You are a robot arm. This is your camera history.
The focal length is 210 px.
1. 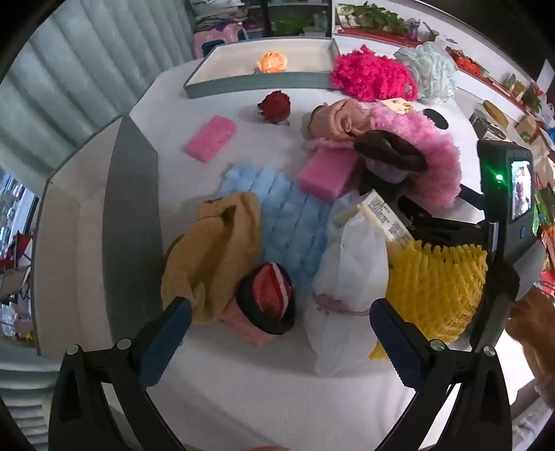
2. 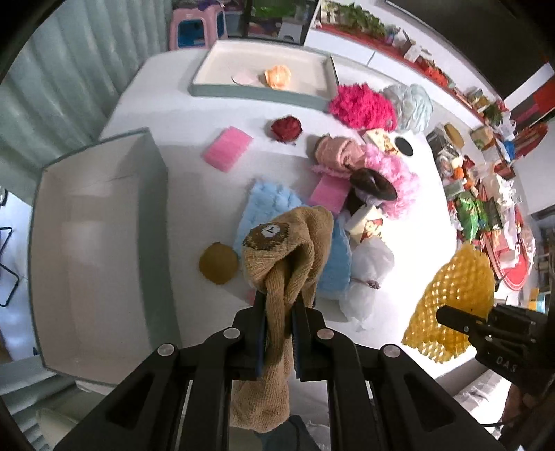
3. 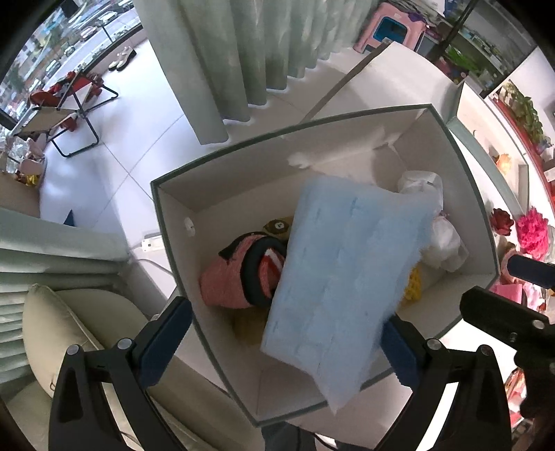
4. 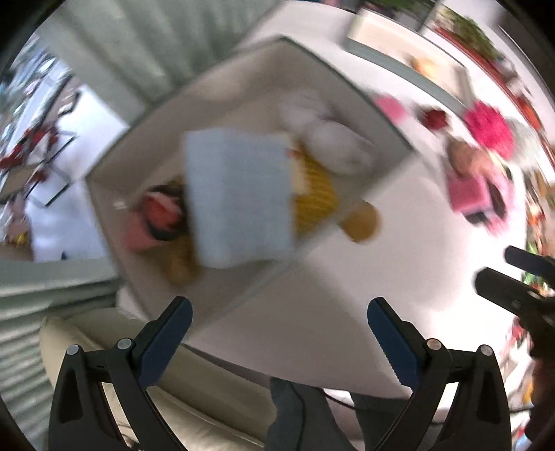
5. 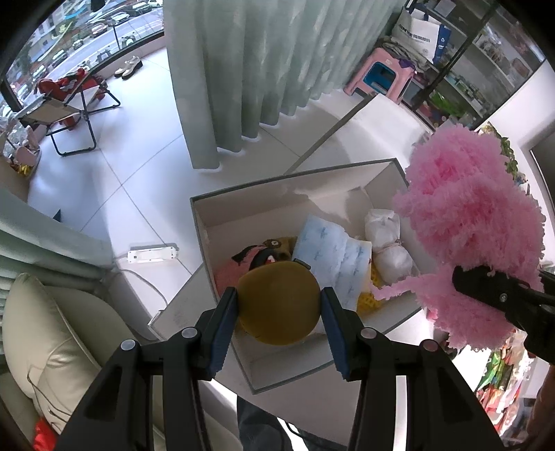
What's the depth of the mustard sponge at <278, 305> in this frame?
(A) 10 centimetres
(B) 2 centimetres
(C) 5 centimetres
A
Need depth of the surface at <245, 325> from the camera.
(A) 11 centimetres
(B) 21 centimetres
A
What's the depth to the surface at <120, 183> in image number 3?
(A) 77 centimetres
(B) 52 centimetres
A
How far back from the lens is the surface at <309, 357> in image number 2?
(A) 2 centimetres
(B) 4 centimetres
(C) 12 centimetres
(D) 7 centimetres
D
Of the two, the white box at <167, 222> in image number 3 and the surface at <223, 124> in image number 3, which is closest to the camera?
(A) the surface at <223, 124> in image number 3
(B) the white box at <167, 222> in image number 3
B
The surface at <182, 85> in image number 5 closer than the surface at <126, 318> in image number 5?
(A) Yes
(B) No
A
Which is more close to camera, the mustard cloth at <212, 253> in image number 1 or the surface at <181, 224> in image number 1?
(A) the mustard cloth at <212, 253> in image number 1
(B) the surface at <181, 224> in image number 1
A
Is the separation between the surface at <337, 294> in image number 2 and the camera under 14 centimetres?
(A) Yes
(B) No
B
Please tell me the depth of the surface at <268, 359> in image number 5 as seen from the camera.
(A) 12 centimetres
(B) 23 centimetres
B
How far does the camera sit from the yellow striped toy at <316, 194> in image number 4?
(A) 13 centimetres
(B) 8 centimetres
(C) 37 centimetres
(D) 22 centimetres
D
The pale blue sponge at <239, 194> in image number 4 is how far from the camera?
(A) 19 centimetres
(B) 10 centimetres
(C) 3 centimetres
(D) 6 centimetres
A
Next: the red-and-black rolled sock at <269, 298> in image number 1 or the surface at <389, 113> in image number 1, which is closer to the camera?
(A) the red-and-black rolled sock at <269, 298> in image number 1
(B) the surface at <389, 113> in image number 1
A
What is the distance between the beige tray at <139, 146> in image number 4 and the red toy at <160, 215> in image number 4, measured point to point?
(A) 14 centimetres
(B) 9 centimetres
B
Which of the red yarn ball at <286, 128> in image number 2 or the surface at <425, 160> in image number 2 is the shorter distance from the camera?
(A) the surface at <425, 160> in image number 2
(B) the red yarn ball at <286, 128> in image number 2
B
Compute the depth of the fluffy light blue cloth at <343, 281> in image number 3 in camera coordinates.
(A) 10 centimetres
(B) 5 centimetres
A
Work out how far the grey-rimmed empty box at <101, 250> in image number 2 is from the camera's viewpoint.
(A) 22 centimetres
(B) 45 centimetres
A
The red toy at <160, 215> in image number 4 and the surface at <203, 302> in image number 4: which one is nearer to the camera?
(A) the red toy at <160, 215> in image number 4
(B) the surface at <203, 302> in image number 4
A
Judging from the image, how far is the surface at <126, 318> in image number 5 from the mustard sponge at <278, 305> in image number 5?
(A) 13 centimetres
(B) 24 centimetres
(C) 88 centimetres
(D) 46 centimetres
C
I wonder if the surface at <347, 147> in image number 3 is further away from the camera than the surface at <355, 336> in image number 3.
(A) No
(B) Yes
B
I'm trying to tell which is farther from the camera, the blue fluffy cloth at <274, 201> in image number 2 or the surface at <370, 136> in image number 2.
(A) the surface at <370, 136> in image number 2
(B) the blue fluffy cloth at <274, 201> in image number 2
A
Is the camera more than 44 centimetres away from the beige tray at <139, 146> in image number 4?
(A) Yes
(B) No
B
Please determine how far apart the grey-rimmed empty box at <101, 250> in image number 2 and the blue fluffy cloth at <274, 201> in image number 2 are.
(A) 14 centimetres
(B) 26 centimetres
B
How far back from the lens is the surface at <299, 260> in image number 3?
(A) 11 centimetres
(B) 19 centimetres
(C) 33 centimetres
A
